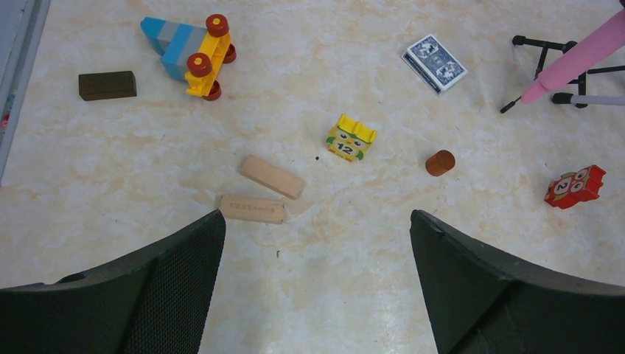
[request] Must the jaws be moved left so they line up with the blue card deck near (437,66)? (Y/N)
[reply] N
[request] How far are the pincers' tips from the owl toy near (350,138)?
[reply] The gap from the gripper tips to the owl toy near (350,138) is around 24.5 centimetres.
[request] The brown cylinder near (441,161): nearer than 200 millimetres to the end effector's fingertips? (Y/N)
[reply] N
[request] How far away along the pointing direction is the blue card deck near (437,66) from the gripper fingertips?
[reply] In the pointing direction, the distance still to close between the jaws and the blue card deck near (437,66) is 37.3 centimetres.
